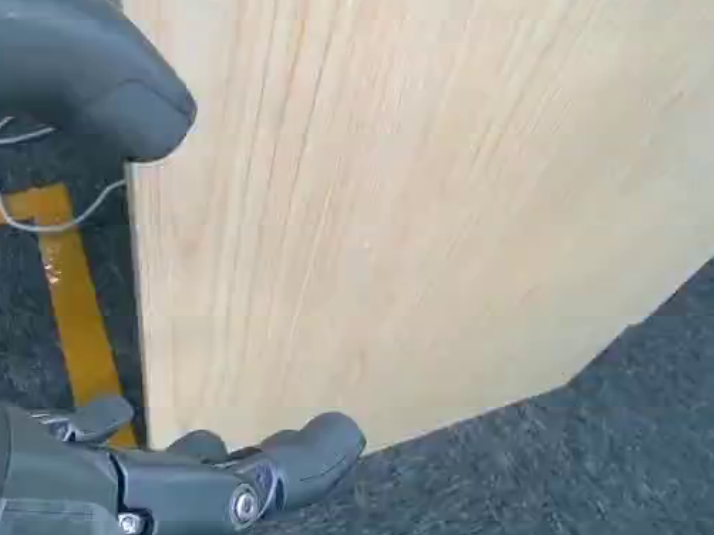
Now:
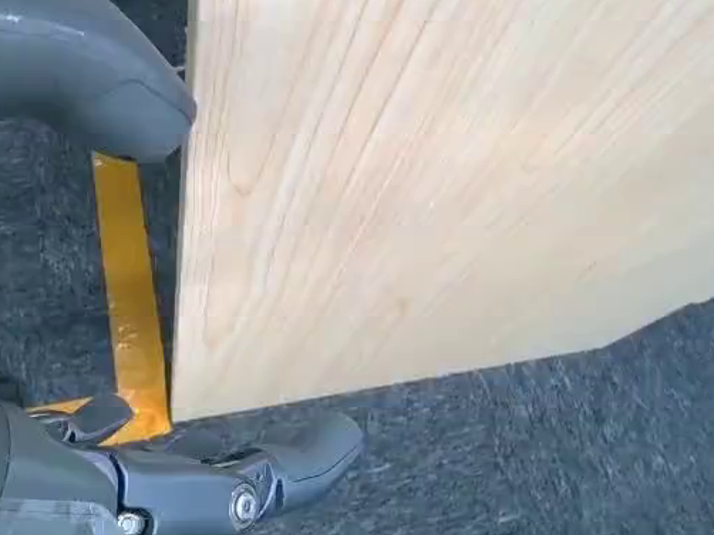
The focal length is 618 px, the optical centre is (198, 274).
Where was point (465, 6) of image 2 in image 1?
[350, 58]
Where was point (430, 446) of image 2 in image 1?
[421, 508]
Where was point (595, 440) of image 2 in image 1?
[579, 477]
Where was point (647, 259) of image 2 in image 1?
[576, 284]
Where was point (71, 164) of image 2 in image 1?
[27, 283]
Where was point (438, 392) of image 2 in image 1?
[418, 453]
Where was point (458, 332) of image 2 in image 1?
[423, 384]
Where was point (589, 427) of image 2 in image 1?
[571, 465]
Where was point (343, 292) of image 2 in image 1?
[303, 351]
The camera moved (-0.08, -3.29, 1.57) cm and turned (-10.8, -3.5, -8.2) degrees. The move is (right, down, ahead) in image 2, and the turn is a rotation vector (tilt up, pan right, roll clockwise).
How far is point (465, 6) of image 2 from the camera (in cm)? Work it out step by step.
Same point in image 1: (350, 58)
Lens distortion: small
Without the rotation = (350, 58) rotated by (10.8, 3.5, 8.2) degrees = (448, -59)
Parallax in y = -59 - 6 = -65 px
Pixels from centre = -59 - 274 = -333 px
Depth = (focal length * move down - pixels from centre * move ahead) / parallax = (618 * (-3.29) - (-333) * 1.57) / (-65) = (-2033.22 - (-522.81)) / (-65) = -1510.41 / (-65) = 23.2 cm
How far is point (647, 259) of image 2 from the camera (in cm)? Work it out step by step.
Same point in image 1: (576, 284)
Lens distortion: small
Without the rotation = (576, 284) rotated by (10.8, 3.5, 8.2) degrees = (636, 225)
Parallax in y = 225 - 259 = -34 px
Pixels from centre = 225 - 274 = -49 px
Depth = (focal length * move down - pixels from centre * move ahead) / parallax = (618 * (-3.29) - (-49) * 1.57) / (-34) = (-2033.22 - (-76.93)) / (-34) = -1956.29 / (-34) = 57.5 cm
